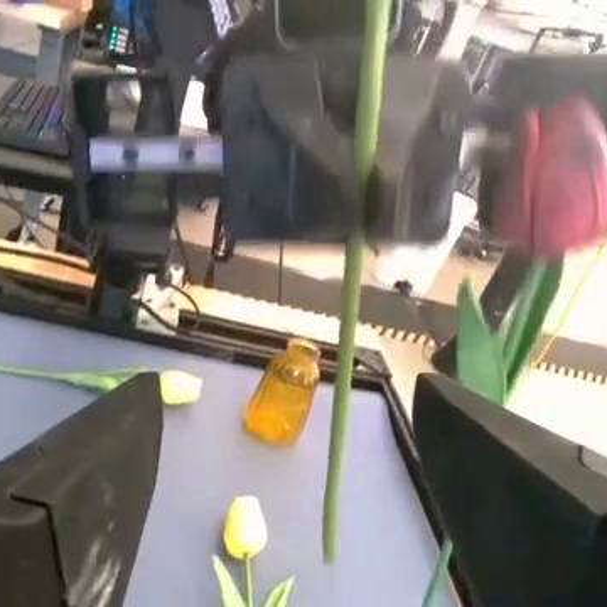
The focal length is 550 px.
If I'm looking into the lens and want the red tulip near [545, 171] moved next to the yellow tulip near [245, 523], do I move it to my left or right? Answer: right
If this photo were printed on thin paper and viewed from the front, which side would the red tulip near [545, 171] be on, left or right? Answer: right
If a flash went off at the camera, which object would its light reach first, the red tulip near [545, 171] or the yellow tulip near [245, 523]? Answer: the red tulip
